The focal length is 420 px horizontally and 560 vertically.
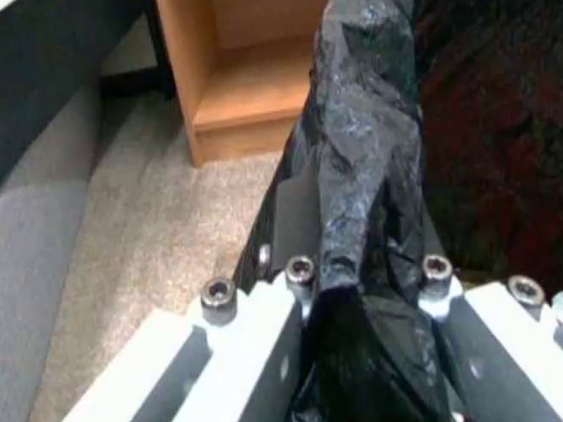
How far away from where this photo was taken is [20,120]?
1.583 ft

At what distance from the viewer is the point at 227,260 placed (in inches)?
23.89

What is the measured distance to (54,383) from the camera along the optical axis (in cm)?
51.5

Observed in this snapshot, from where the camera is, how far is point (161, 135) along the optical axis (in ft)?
2.963

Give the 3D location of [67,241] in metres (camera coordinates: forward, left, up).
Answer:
(0.652, 0.325, -0.034)

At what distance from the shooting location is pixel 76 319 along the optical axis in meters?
0.580

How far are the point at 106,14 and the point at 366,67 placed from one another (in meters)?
0.682

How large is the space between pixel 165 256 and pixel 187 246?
0.034m

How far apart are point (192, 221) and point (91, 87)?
1.457 ft

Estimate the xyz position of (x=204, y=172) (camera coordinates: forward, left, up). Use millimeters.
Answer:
(775, 140, 55)

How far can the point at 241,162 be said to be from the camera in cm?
77.5

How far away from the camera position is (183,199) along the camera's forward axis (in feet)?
2.389

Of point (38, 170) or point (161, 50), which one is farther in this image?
point (161, 50)

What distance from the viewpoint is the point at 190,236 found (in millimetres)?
660

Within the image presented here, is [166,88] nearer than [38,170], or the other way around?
[38,170]

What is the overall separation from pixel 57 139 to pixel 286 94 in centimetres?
38.4

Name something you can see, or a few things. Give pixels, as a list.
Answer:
- black bag (542, 90)

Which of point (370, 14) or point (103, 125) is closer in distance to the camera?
point (370, 14)
